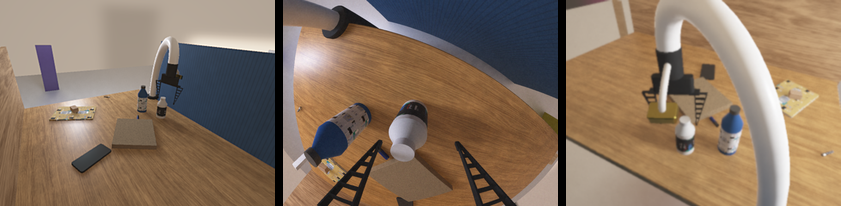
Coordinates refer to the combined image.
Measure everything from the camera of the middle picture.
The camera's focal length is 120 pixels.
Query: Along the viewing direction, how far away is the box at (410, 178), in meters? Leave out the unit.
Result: 0.296
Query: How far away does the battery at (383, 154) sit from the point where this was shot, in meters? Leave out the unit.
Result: 0.284
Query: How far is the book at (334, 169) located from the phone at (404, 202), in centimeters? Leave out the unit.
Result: 35.3
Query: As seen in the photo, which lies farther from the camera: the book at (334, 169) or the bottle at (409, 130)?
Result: book
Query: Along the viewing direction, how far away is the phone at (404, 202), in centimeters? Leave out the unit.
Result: 39.0
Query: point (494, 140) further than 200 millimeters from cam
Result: yes
